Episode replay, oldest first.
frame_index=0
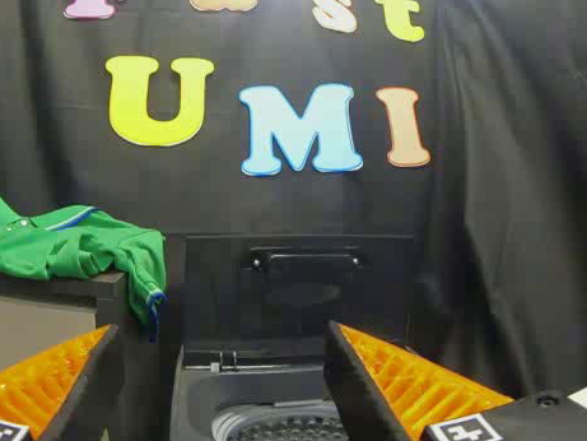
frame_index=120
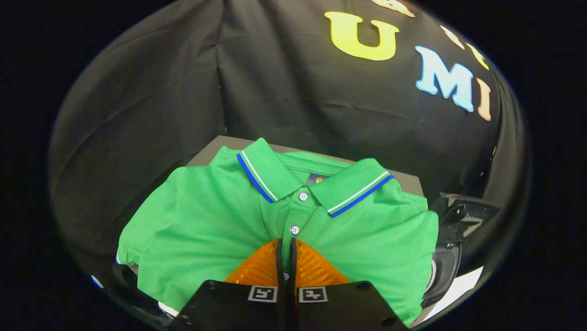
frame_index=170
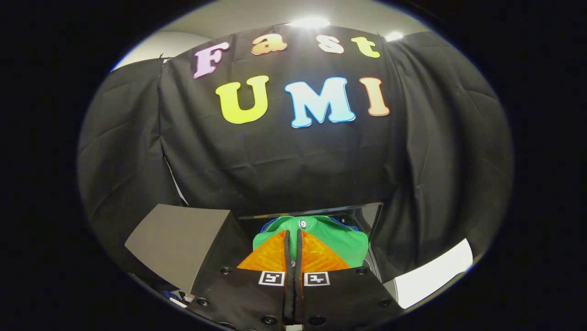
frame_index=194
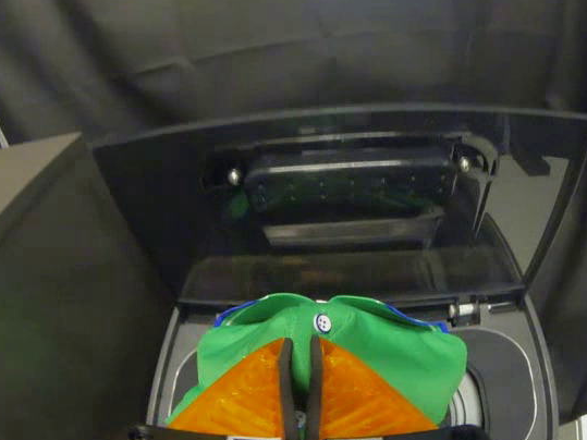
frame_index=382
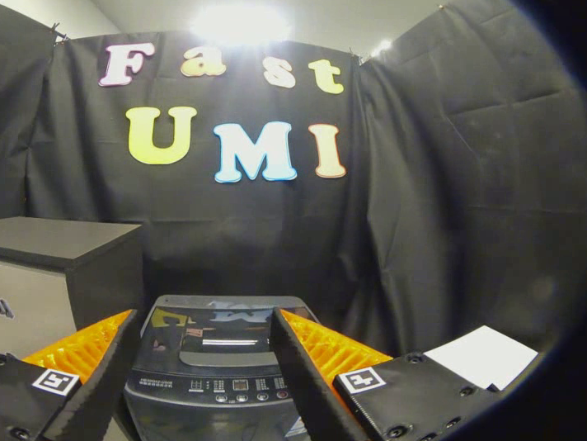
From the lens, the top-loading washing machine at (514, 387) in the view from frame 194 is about 25.9 centimetres away.
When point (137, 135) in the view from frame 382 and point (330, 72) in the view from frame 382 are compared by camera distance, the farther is point (330, 72) in the view from frame 382.
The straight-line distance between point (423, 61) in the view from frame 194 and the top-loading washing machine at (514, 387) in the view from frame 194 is 69.0 centimetres.
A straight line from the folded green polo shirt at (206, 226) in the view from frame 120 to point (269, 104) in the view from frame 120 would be 69.4 centimetres long.
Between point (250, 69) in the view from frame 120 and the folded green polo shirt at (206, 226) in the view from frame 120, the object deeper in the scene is point (250, 69) in the view from frame 120.
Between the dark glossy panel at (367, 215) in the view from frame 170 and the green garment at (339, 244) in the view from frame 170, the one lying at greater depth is the dark glossy panel.
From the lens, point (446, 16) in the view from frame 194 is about 57.0 centimetres away.
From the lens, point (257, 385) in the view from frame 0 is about 56.3 centimetres away.
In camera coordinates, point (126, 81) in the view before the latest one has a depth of 72.0 centimetres.
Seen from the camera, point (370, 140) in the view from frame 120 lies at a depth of 73.0 centimetres.
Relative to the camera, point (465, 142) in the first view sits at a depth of 127.6 centimetres.
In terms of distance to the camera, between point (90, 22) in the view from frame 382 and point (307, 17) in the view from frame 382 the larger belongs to point (307, 17) in the view from frame 382.
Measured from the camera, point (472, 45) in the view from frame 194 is 60.5 centimetres away.
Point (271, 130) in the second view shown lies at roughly 80.5 centimetres from the camera.
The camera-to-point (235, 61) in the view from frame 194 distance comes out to 68.7 centimetres.
